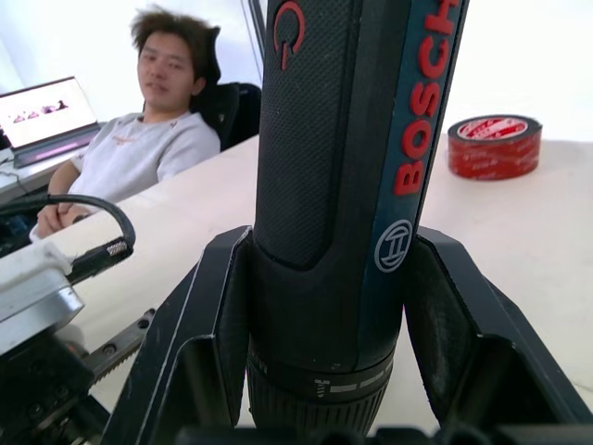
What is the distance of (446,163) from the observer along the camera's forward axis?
50.5cm

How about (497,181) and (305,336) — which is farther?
(497,181)

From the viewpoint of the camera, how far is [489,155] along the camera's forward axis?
1.394 feet

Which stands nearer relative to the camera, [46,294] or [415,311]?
[415,311]

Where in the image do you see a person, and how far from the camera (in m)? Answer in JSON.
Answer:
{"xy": [153, 139], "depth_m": 0.956}

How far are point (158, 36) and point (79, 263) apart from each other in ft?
3.306

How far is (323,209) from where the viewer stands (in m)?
0.066

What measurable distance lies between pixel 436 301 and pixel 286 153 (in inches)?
1.56

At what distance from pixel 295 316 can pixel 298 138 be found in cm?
3.6

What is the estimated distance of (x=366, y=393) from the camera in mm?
83

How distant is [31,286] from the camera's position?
0.369ft

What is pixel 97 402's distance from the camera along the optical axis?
156 mm

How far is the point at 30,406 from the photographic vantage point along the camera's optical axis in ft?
0.456

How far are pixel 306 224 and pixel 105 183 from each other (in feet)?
3.407

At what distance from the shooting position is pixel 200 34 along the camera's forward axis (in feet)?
3.228

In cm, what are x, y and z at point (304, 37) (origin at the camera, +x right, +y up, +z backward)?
(0.1, 3.0, -6.0)

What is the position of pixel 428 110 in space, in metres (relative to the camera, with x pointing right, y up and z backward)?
(0.023, 0.018, -0.063)
